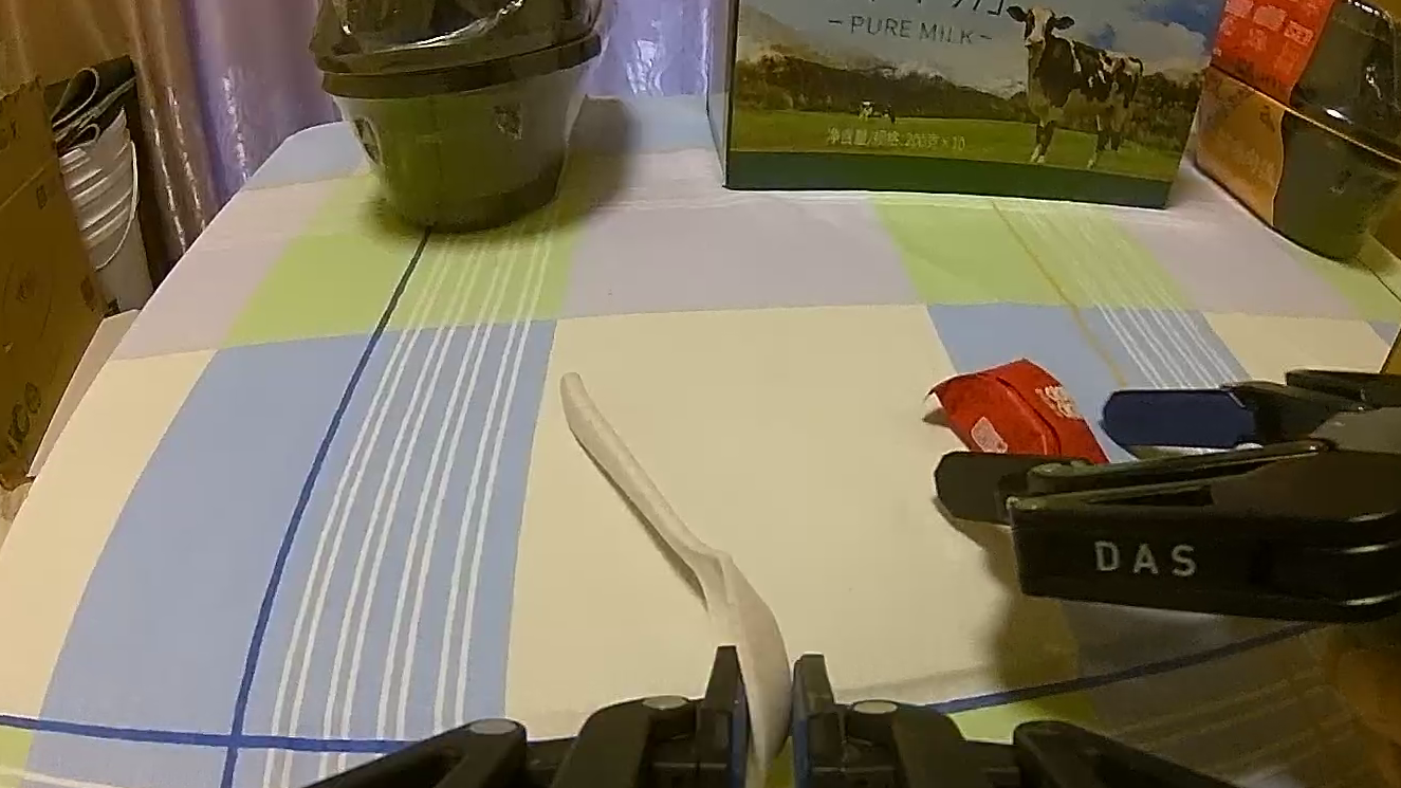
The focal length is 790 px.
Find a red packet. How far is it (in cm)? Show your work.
Location: (1013, 415)
Endpoints: (929, 399), (1078, 413)
Size in pixels = √((1078 − 929)² + (413 − 399)²) = 150 px
True size ≈ 4.8 cm
Depth = focal length × true size / size in pixels = 790 × 4.8 / 150 = 25.3 cm
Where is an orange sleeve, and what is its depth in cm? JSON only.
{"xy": [1245, 138], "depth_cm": 42.7}
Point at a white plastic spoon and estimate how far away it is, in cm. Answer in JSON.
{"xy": [675, 526], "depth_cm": 21.2}
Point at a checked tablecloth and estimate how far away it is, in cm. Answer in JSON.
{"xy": [368, 441], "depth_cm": 22.9}
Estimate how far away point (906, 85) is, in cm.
34.8
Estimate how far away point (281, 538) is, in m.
0.198
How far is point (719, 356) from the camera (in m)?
0.273
